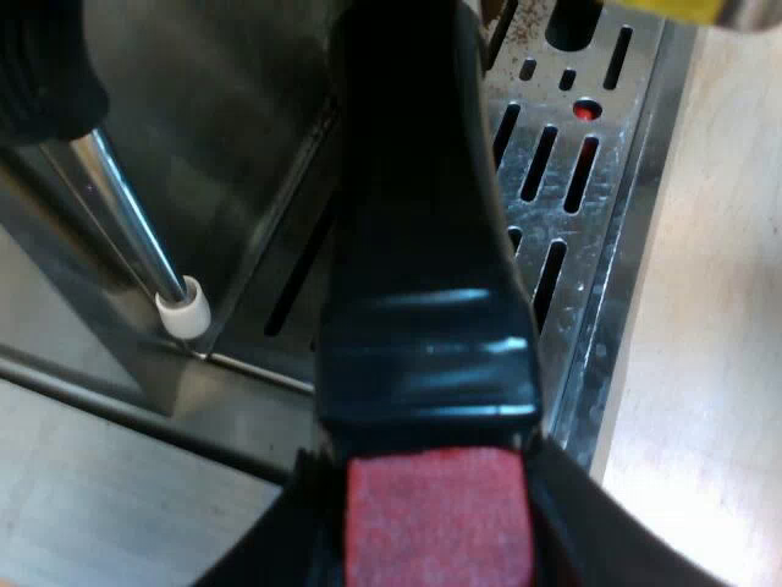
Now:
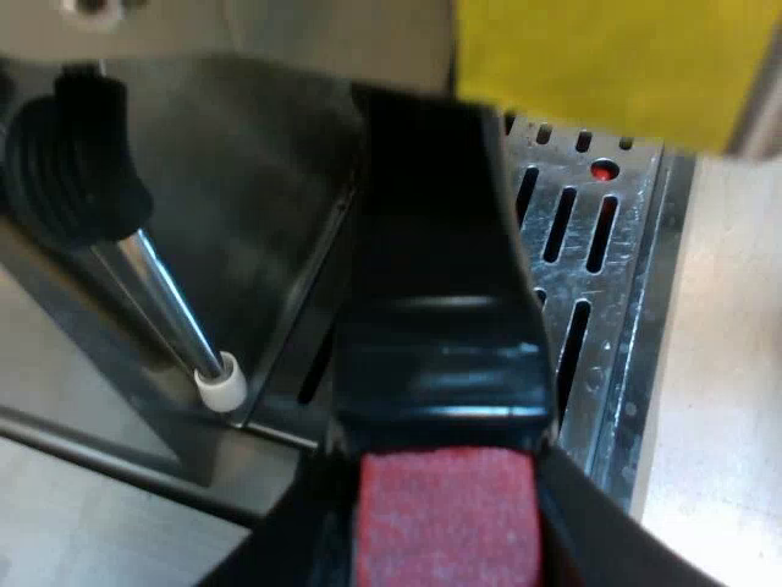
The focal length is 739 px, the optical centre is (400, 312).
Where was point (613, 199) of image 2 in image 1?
[594, 140]
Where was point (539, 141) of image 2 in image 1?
[522, 77]
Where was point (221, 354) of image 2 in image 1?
[184, 277]
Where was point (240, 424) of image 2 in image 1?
[204, 355]
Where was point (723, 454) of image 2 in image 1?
[690, 400]
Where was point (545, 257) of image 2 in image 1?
[523, 196]
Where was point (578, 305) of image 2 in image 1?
[554, 245]
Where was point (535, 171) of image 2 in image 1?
[517, 108]
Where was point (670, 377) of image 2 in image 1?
[641, 324]
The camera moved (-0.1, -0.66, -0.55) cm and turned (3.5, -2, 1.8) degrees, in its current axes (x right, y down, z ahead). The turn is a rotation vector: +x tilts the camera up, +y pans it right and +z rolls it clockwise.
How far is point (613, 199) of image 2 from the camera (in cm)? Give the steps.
Same point in image 1: (594, 140)
Lens distortion: small
With the camera's turn undone = (594, 140) rotated by (-3.5, 2, -1.8) degrees = (614, 179)
Shift in y = 179 - 199 = -20 px
Pixels from centre = 179 - 312 = -133 px
Depth = (focal length * move down - pixels from centre * move ahead) / shift = (739 * (-0.66) - (-133) * (-0.55)) / (-20) = (-487.74 - 73.15) / (-20) = -560.89 / (-20) = 28.0 cm
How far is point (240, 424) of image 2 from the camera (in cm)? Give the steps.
Same point in image 1: (204, 355)
Lens distortion: small
With the camera's turn undone = (204, 355) rotated by (-3.5, 2, -1.8) degrees = (232, 406)
Shift in y = 406 - 424 = -18 px
Pixels from centre = 406 - 312 = 94 px
Depth = (focal length * move down - pixels from centre * move ahead) / shift = (739 * (-0.66) - 94 * (-0.55)) / (-18) = (-487.74 - (-51.7)) / (-18) = -436.04 / (-18) = 24.2 cm
